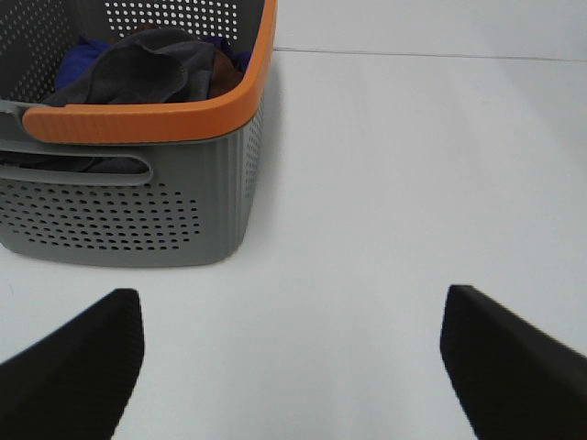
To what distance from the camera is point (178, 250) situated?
40.6 cm

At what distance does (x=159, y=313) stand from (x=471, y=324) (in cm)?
34.3

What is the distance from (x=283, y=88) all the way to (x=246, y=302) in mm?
346

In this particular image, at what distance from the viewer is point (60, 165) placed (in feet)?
1.11

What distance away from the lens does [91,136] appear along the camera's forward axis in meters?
0.29

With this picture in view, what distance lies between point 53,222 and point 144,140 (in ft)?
0.46

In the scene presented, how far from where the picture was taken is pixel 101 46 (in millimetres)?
537

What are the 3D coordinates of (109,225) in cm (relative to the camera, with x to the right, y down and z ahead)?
(-14.9, 2.1, 37.1)

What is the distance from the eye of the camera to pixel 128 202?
34.8cm

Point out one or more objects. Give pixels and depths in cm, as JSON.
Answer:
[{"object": "basket", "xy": [146, 120], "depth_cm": 28.2}, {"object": "towel", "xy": [146, 65], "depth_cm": 45.3}]

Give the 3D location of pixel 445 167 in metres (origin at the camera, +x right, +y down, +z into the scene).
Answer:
(0.187, -0.040, 0.553)

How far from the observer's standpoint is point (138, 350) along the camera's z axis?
116 mm

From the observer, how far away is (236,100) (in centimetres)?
29.5

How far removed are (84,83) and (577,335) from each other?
529 mm

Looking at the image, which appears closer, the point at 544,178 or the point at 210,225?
the point at 210,225

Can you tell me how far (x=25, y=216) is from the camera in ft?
1.20

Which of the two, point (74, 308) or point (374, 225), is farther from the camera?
point (374, 225)

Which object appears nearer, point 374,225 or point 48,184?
point 48,184
